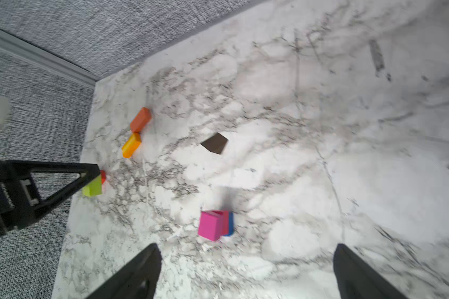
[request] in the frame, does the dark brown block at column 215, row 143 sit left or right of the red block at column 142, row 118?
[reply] right
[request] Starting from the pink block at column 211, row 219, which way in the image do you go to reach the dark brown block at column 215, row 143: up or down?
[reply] up
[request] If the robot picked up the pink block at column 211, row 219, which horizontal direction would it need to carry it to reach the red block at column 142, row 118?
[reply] left
